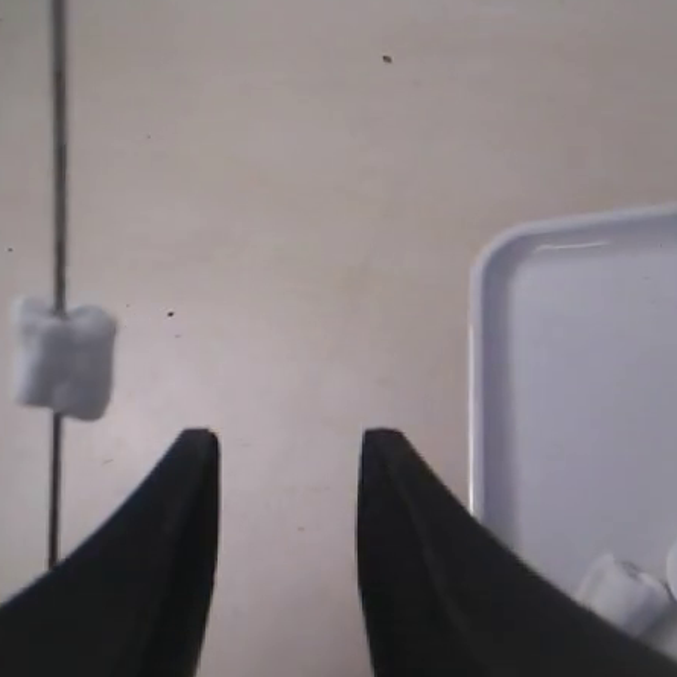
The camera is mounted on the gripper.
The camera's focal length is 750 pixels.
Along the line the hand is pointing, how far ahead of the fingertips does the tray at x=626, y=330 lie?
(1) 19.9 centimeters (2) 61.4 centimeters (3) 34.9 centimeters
1
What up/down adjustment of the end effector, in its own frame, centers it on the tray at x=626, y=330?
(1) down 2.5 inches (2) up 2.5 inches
1
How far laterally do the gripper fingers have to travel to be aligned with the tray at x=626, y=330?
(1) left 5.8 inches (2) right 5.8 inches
2
